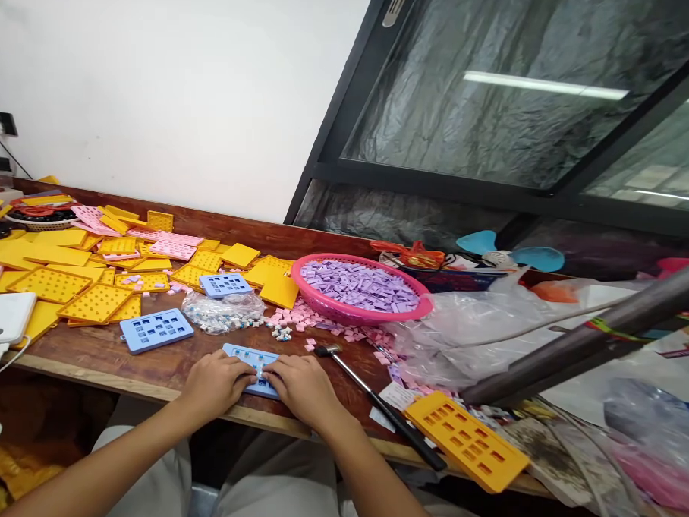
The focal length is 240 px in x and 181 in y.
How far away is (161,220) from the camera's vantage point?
0.745 m

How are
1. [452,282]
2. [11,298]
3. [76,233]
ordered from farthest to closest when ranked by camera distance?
1. [452,282]
2. [76,233]
3. [11,298]

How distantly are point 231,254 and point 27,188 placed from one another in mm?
907

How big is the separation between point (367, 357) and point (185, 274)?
0.532 metres

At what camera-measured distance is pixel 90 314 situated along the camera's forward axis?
1.113 ft

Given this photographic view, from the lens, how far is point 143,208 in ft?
2.286

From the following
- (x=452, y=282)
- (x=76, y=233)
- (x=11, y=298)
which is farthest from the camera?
(x=452, y=282)

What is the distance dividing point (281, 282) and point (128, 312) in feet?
1.405

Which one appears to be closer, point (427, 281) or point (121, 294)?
point (121, 294)

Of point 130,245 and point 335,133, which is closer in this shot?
point 130,245

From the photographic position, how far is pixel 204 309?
487mm

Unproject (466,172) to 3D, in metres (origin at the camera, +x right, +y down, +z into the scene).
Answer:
(0.387, -0.406, 1.126)

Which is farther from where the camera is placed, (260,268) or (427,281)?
(427,281)

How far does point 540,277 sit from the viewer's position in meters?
1.364

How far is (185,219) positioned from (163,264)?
10.97 inches

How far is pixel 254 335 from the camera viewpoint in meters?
0.519

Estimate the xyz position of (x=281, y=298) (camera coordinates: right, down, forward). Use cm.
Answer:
(-16.1, 14.5, 66.4)

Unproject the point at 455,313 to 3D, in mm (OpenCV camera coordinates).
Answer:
(194, 142, 616)

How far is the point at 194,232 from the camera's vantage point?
802 mm

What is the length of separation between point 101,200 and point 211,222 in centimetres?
46.8

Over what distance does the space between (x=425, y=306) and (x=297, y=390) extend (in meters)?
0.430

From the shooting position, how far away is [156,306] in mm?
470

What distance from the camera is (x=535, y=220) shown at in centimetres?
117.4
